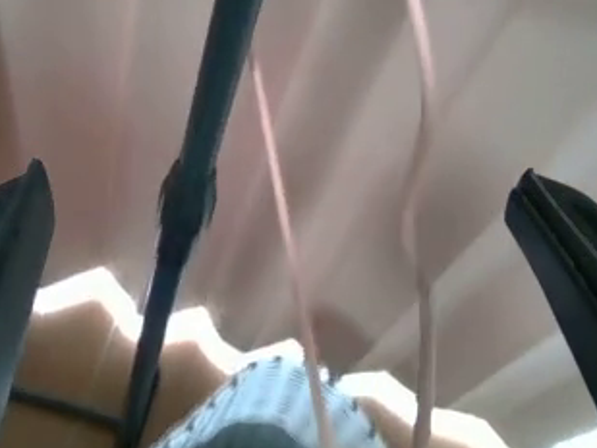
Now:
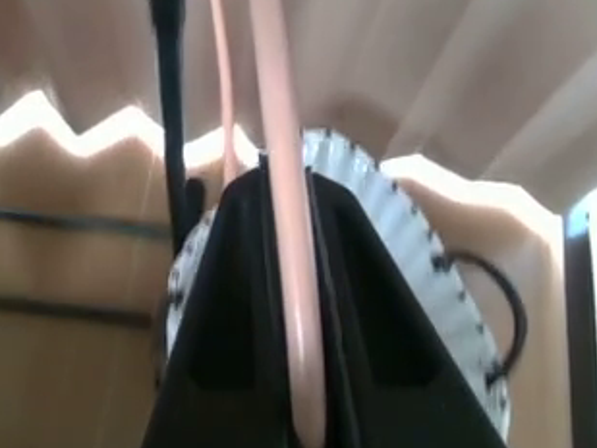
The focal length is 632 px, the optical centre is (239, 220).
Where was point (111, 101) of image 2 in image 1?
[82, 260]
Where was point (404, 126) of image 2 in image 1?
[378, 348]
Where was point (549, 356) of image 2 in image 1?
out of view
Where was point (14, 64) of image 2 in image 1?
out of view
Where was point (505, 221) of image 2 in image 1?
out of view
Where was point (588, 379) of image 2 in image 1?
out of view
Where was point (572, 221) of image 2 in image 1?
out of view
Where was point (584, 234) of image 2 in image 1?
out of view
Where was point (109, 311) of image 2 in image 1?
out of view
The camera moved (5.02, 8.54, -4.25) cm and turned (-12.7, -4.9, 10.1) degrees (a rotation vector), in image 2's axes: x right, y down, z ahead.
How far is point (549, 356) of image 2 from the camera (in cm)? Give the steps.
Same point in image 1: out of view, so can't triangulate
Depth ≈ 110.8 cm
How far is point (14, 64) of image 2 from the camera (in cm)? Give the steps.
Same point in image 1: out of view, so can't triangulate
Depth ≈ 102.9 cm
